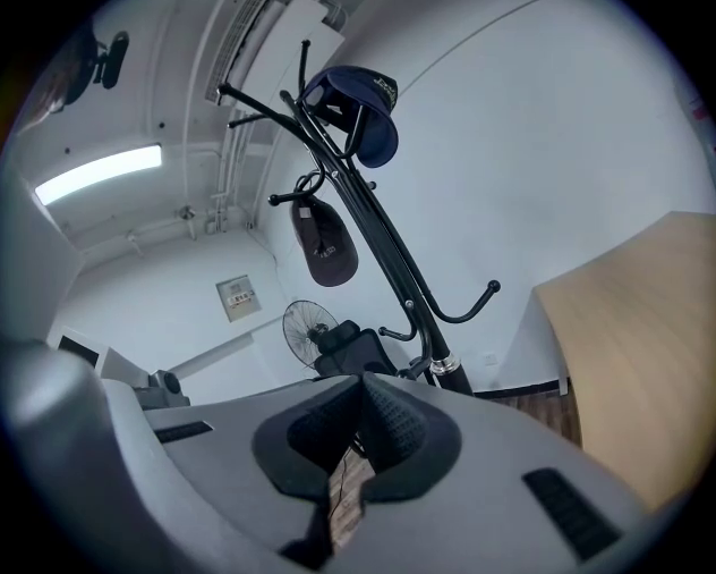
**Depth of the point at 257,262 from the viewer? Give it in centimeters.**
I'd say 244.5 cm.

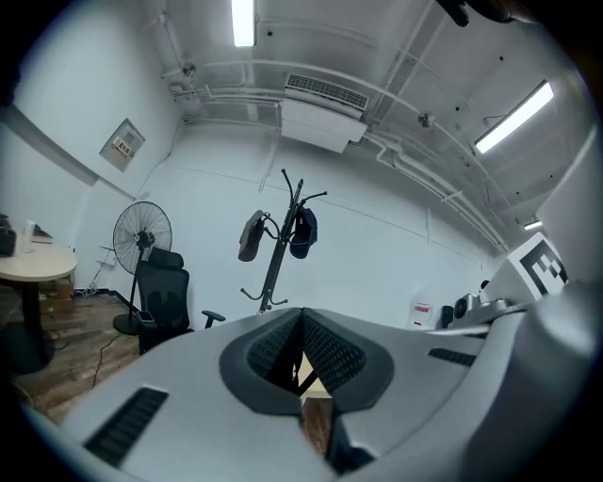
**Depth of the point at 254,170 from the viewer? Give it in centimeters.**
I'd say 179.6 cm.

